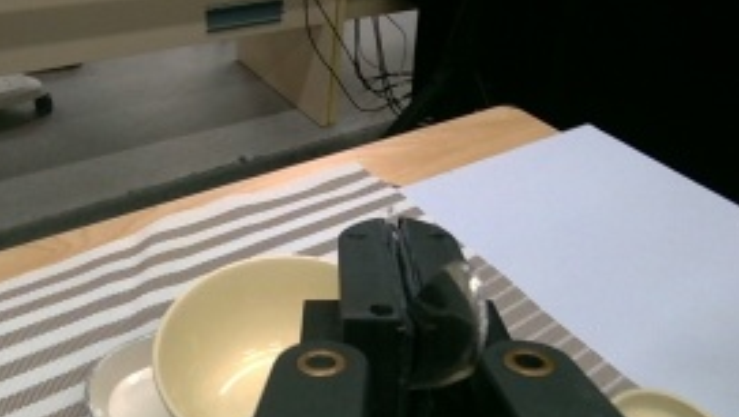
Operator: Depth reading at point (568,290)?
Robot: Looks like 42.0 cm.
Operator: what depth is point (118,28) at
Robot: The depth is 131.4 cm.
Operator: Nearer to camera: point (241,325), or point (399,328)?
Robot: point (399,328)
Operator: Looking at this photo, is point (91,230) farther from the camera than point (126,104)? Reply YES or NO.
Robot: NO
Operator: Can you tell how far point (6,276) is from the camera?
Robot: It's roughly 37.9 cm from the lens.
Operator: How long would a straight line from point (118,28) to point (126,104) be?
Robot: roughly 52.9 cm
